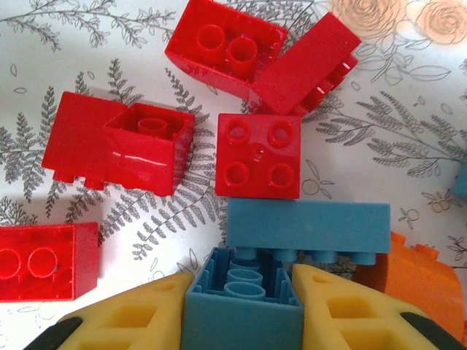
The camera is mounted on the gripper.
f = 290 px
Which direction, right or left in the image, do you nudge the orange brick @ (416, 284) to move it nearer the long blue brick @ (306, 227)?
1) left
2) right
1) left
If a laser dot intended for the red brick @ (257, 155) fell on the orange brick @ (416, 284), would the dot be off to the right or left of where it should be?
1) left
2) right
2) right
